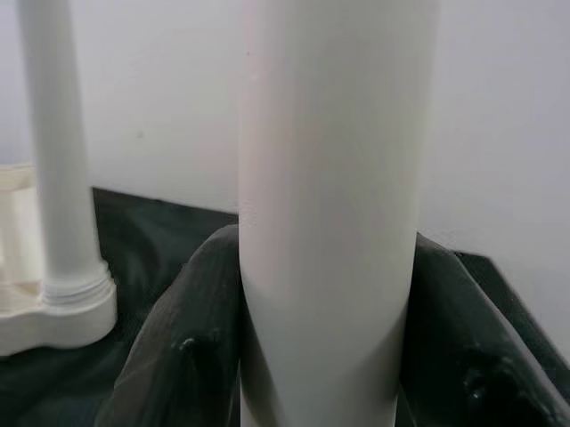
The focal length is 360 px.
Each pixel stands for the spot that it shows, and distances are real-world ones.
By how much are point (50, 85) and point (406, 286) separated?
27.2 cm

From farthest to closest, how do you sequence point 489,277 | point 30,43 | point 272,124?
point 489,277 > point 30,43 > point 272,124

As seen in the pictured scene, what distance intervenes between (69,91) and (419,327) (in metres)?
0.28

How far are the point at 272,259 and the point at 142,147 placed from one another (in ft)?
1.89

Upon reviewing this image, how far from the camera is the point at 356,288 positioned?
6.1 cm

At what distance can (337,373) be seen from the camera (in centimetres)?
6.4

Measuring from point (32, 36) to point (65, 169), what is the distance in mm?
86

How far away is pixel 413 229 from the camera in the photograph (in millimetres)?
66

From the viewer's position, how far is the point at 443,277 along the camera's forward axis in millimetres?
64

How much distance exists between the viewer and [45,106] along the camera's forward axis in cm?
24.4

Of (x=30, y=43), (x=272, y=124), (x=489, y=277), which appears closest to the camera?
(x=272, y=124)

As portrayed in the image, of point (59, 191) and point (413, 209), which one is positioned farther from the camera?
point (59, 191)

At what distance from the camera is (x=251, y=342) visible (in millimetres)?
68

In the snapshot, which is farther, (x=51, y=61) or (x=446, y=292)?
(x=51, y=61)

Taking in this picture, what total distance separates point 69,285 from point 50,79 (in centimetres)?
14.5

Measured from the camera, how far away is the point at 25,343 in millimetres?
256

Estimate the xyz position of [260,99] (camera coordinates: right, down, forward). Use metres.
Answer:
(-0.004, -0.018, 0.060)

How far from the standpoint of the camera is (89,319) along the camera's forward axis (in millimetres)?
267

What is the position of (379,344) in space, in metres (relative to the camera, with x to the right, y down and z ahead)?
(0.017, 0.025, 0.065)

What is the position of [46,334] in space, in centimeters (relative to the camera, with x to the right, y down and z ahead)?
(-17.0, 8.9, 25.6)

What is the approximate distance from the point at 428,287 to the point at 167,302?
45 mm

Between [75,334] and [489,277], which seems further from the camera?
[489,277]

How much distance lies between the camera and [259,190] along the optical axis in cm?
6.2
